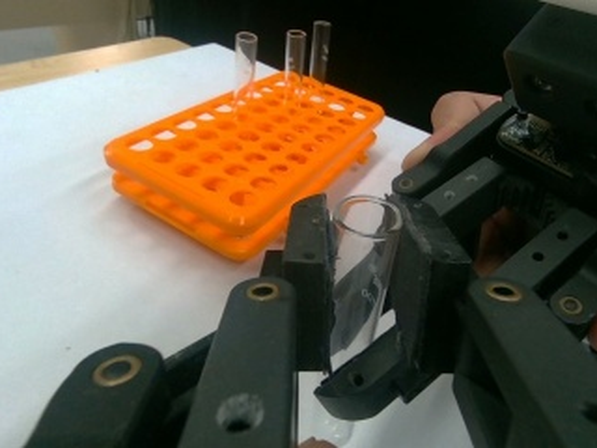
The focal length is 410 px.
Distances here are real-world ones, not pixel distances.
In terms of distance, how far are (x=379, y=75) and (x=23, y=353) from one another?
103.6 centimetres

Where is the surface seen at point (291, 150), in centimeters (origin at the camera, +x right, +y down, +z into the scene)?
(-0.5, -5.7, 31.3)

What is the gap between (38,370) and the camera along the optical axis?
20.6 cm

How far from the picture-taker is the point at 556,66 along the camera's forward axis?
9.9cm

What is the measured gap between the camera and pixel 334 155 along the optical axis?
0.325 m

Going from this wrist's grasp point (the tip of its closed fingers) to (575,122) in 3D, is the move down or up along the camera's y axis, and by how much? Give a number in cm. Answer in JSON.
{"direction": "up", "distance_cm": 3.1}

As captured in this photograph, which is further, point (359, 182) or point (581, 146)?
point (359, 182)

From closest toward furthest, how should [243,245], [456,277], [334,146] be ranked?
[456,277] → [243,245] → [334,146]

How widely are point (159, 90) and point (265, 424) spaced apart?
1.543 ft

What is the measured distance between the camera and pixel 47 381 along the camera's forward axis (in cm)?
20.3

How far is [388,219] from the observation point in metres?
0.097

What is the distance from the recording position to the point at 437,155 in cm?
14.0

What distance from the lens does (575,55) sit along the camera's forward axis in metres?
0.096

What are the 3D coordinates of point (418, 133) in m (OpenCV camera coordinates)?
(0.146, -0.109, 0.482)

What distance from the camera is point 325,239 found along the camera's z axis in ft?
0.282

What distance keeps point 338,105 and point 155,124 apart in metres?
0.176

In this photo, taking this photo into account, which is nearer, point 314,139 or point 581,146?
point 581,146

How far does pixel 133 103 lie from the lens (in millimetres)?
427

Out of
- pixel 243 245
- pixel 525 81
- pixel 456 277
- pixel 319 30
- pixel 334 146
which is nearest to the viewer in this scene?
pixel 456 277

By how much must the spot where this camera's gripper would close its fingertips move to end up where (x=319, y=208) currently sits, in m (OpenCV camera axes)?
(-0.010, -0.006, -0.010)

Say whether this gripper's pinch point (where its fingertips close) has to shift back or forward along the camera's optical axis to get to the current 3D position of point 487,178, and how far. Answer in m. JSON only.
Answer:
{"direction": "forward", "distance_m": 0.021}

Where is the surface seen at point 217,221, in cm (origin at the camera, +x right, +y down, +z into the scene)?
(-4.9, -0.2, 25.0)

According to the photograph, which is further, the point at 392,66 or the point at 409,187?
the point at 392,66

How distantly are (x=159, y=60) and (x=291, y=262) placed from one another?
1.708 ft

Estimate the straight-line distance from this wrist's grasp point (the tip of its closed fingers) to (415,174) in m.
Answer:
0.045

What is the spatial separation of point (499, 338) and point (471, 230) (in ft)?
0.297

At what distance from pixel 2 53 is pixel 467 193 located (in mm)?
2101
